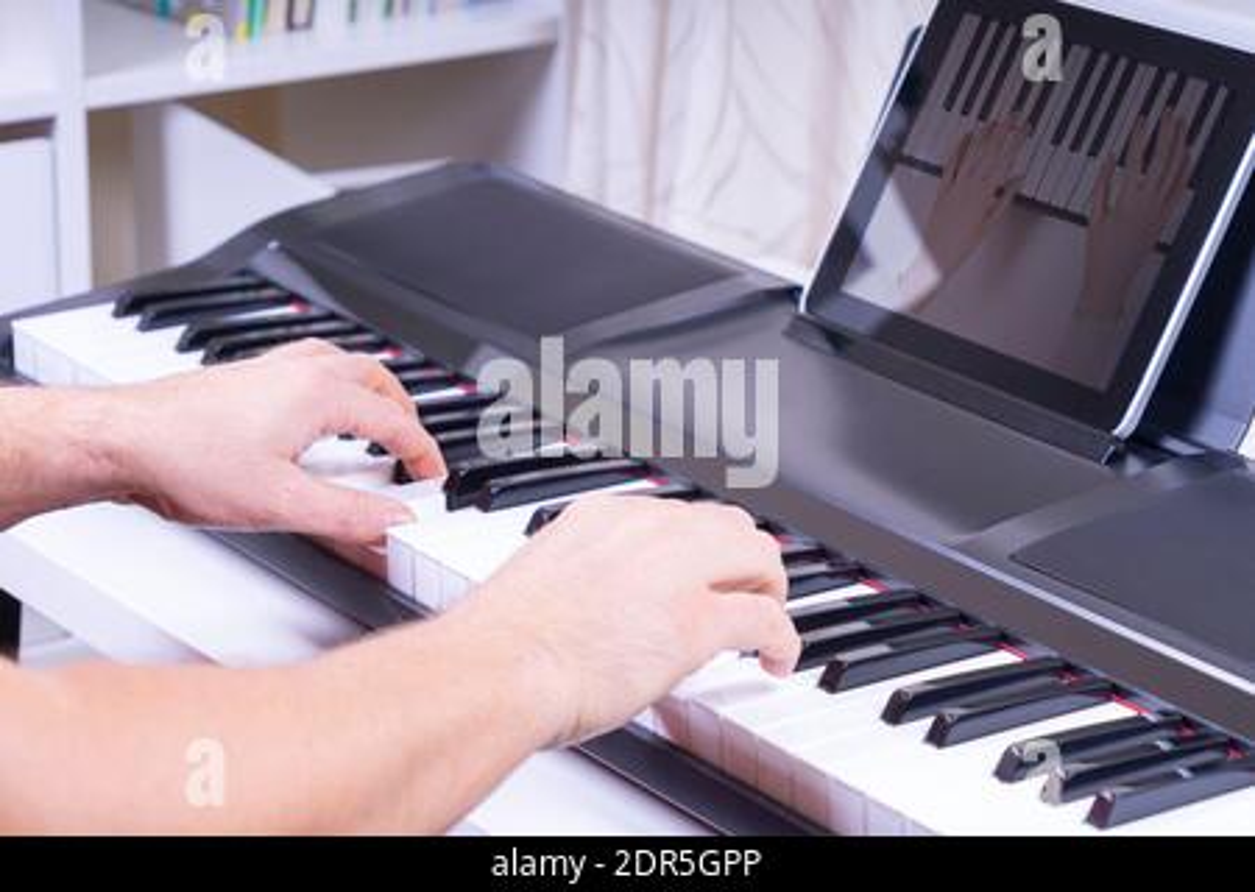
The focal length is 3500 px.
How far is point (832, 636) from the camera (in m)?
1.349
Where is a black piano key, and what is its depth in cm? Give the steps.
Location: (1133, 767)
Edge pixels: (1041, 793), (1228, 742)
Size in the image = √((1228 - 1041)² + (793 - 742)²) = 194 px
Physical size ≈ 7.0 cm
Depth = focal length · physical size / size in the image = 3500 · 7.0 / 194 = 126.3 cm
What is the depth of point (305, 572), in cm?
146.3
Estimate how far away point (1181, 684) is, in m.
1.312
